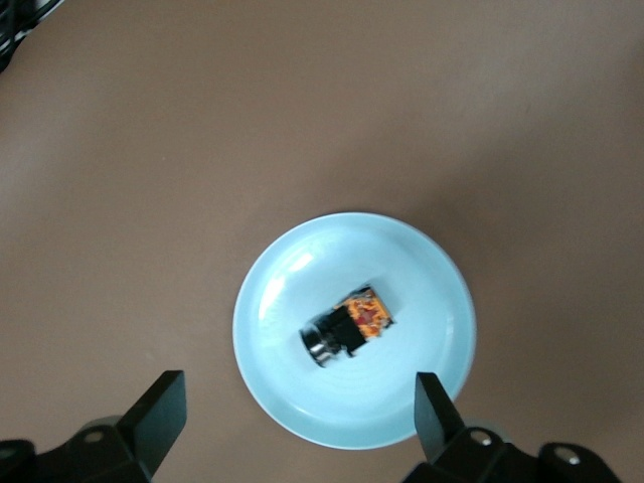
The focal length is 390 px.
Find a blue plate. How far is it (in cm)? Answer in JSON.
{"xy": [354, 403], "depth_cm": 31.4}
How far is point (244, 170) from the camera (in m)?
0.315
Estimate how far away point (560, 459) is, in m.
0.094
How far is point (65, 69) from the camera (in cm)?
31.7
